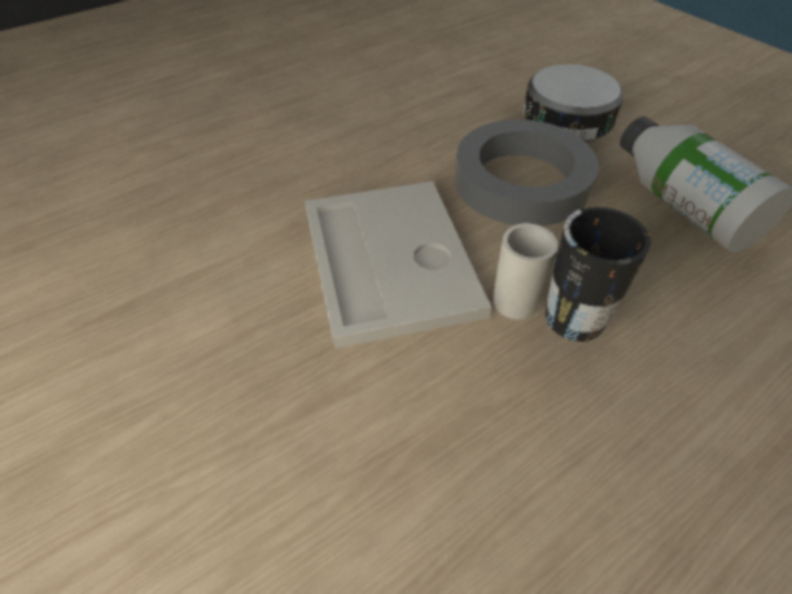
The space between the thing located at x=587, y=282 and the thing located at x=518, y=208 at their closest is 2.7 inches.
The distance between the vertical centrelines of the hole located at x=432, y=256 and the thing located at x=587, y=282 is 4.1 inches.
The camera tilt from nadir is 41 deg.
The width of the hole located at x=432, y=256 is 1.0 inches.
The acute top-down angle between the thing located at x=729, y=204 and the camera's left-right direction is 63 deg.
